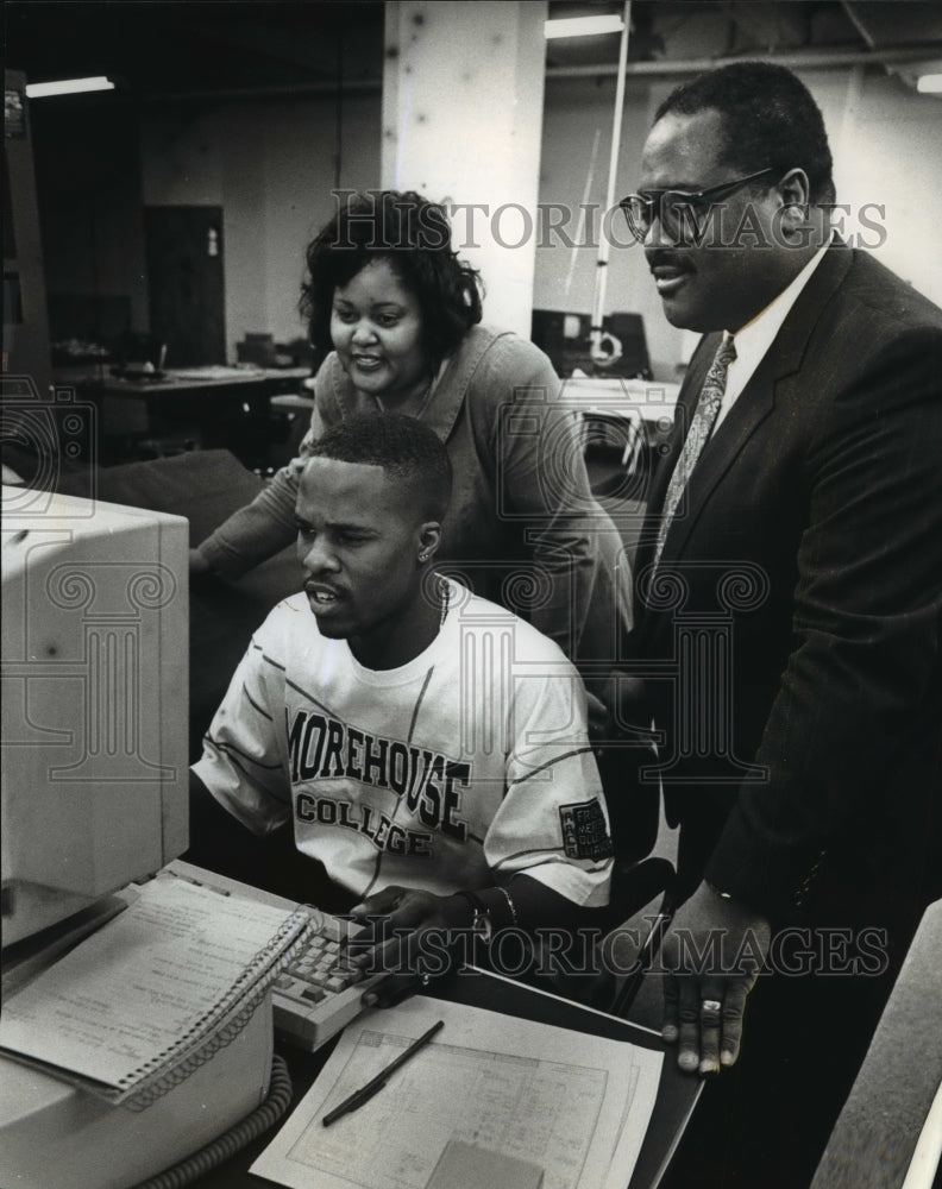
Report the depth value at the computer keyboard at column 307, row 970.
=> 1.47 metres
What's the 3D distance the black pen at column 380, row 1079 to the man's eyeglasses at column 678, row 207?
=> 0.85 metres
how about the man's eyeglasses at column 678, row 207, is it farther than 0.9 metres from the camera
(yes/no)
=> yes
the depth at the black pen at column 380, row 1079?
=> 1.41 metres
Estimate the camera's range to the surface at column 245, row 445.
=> 1.56 metres
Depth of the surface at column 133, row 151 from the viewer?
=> 1.55 metres
